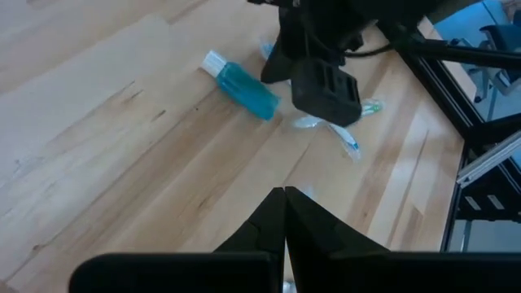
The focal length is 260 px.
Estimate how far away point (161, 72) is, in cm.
25.2
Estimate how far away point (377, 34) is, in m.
0.458
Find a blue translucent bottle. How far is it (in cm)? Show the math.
Position in the image: (239, 85)
Endpoints: (205, 57), (274, 112)
Apparent size = sqrt((274 - 205)^2 + (112 - 57)^2) = 88 px
Real size: about 8.9 cm
Distance from the camera = focal length * real size / apparent size = 260 * 8.9 / 88 = 26.3 cm
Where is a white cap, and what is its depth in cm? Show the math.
Position in the image: (214, 62)
Endpoints: (205, 57), (222, 69)
Apparent size = sqrt((222 - 205)^2 + (69 - 57)^2) = 21 px
Real size: about 2.0 cm
Distance from the camera = focal length * real size / apparent size = 260 * 2.0 / 21 = 24.8 cm
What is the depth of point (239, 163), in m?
0.270
